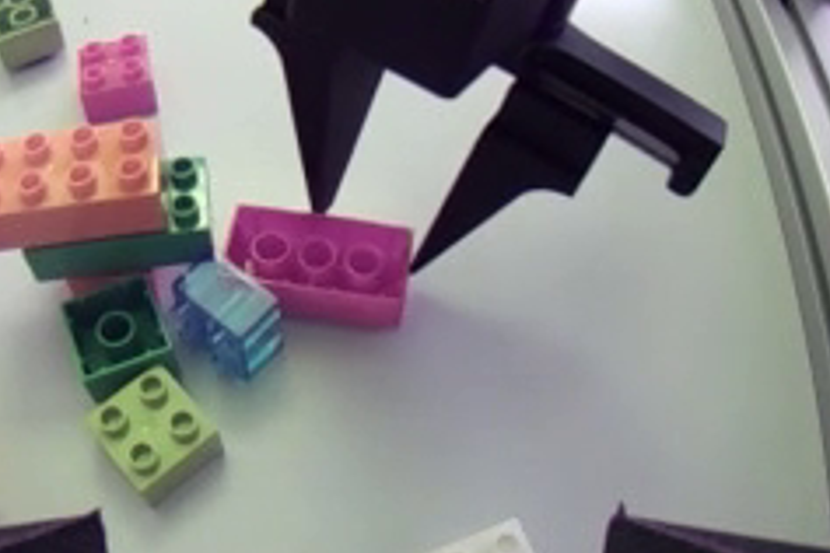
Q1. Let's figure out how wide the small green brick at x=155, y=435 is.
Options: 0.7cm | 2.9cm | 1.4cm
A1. 2.9cm

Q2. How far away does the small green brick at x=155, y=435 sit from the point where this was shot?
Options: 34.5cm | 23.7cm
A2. 23.7cm

